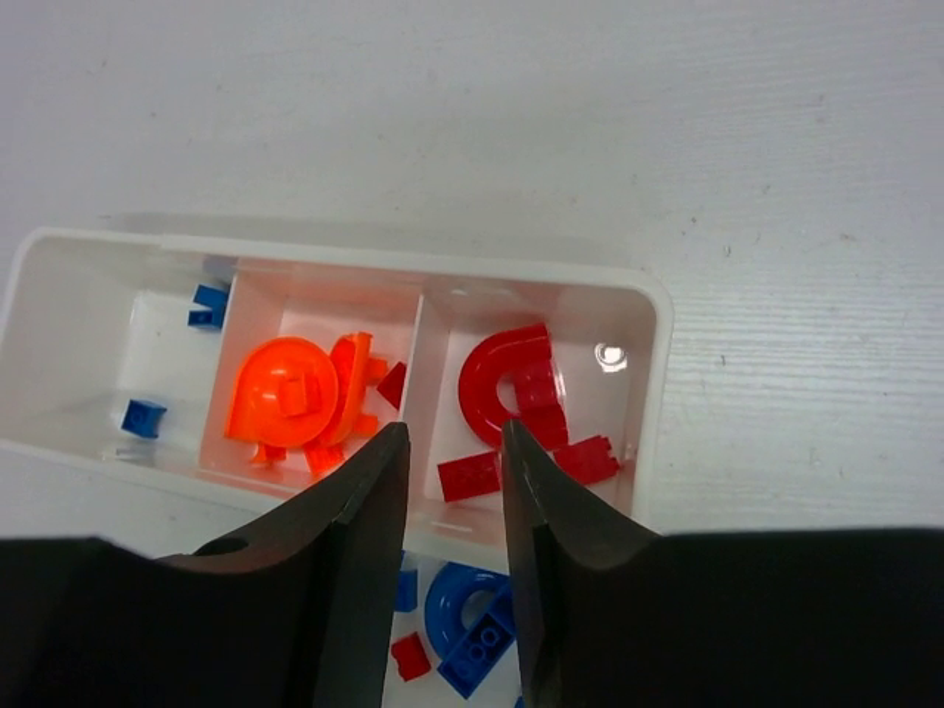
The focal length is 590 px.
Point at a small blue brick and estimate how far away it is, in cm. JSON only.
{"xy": [142, 416], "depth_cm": 28.8}
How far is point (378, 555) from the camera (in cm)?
10.2
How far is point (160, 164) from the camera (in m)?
0.326
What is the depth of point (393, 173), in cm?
28.3
